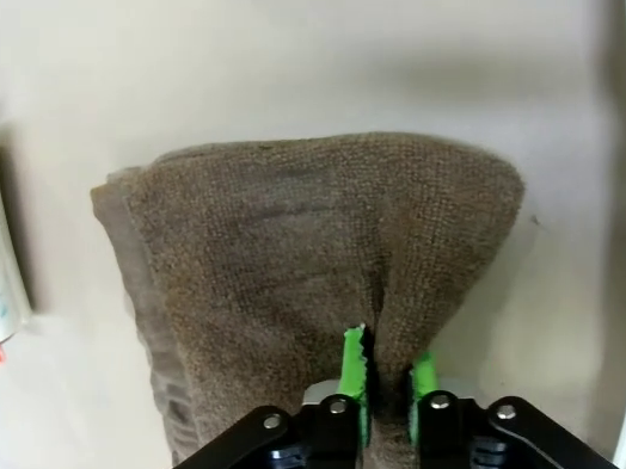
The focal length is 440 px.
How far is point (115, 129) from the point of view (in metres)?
0.171

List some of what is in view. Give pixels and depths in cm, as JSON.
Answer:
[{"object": "cloth", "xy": [272, 255], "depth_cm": 15.3}]

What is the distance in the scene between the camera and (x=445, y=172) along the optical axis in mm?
129

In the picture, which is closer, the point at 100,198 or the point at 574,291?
the point at 574,291

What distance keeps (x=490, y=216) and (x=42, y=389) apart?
275 mm

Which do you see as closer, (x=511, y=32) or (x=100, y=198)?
(x=511, y=32)

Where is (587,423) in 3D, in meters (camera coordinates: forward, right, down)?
(0.141, 0.112, 0.077)

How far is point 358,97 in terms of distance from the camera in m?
0.141

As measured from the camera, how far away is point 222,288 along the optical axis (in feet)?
0.516

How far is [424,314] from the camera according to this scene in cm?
13.6

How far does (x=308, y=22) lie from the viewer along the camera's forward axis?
0.139 metres

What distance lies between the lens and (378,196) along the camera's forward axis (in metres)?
0.138

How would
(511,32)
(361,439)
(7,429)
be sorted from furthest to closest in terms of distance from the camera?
(7,429), (511,32), (361,439)

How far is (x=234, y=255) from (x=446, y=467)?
0.104 metres

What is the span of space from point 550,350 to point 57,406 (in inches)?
10.84

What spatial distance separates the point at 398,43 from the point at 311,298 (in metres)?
0.093

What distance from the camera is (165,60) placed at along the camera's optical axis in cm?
15.7

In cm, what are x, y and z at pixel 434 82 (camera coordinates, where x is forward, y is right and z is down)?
(13.3, 4.0, -4.9)
